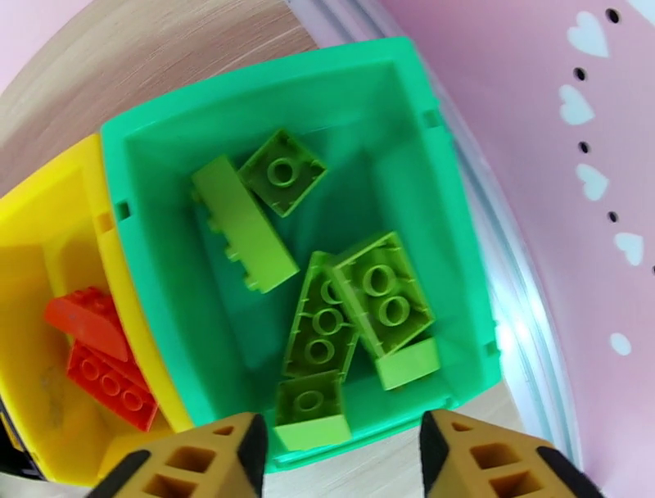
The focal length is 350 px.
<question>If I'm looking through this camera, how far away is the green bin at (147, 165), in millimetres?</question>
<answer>113 mm</answer>
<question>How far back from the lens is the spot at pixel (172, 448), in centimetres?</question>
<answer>6.4 cm</answer>
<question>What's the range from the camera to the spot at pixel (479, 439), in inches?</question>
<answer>2.7 in</answer>
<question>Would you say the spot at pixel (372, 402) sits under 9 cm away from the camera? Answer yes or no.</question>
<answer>no</answer>
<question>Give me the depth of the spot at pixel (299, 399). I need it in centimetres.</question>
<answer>14.7 cm</answer>
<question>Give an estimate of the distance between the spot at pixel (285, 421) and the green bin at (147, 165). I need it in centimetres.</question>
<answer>12.0 cm</answer>
